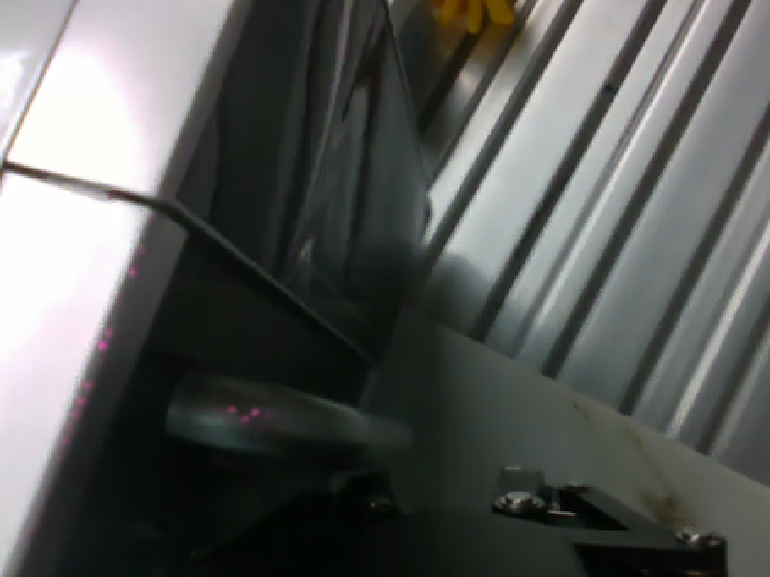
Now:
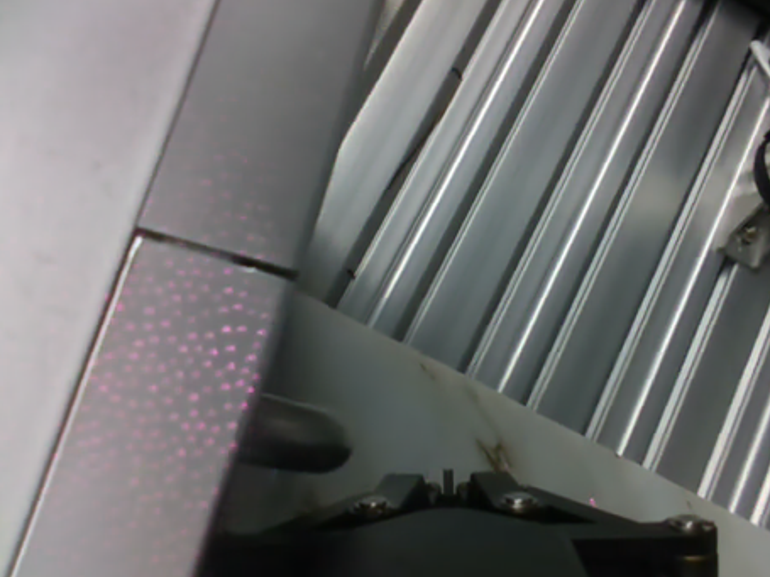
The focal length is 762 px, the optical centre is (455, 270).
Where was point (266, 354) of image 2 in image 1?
[127, 292]
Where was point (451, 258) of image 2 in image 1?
[609, 285]
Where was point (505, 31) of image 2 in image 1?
[664, 40]
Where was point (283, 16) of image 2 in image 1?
out of view
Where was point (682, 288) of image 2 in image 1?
out of view
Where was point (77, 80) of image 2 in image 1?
out of view
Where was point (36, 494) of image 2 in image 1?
out of view
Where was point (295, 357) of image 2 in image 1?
[441, 392]
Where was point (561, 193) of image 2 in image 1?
[739, 208]
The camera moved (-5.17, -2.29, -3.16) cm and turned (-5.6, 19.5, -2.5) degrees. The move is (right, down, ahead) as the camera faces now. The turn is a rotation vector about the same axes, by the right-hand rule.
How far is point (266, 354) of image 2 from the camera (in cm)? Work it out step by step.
Match in image 1: (127, 292)
Lens distortion: small
Without the rotation = (127, 292) rotated by (5.6, -19.5, 2.5) degrees = (-251, 188)
Shift in x = -251 - 266 = -517 px
Pixels from centre = -251 - 455 = -706 px
Depth = (focal length * move right - pixels from centre * move ahead) / shift = (762 * (-5.17) - (-706) * (-3.16)) / (-517) = (-3939.54 - 2230.96) / (-517) = -6170.5 / (-517) = 11.9 cm
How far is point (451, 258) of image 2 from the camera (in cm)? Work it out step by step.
Match in image 1: (609, 285)
Lens distortion: small
Without the rotation = (609, 285) rotated by (5.6, -19.5, 2.5) degrees = (348, 211)
Shift in x = 348 - 451 = -103 px
Pixels from centre = 348 - 455 = -107 px
Depth = (focal length * move right - pixels from centre * move ahead) / shift = (762 * (-5.17) - (-107) * (-3.16)) / (-103) = (-3939.54 - 338.12) / (-103) = -4277.66 / (-103) = 41.5 cm
